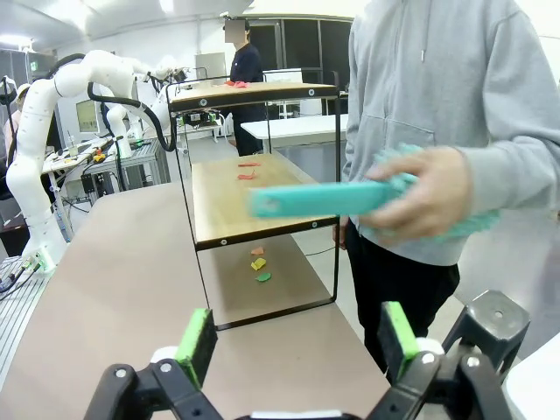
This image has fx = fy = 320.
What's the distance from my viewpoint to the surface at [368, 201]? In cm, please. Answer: 31.1
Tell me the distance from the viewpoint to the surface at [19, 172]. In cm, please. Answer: 69.0
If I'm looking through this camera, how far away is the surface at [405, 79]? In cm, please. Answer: 50.4
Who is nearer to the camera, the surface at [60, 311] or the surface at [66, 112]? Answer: surface at [60, 311]
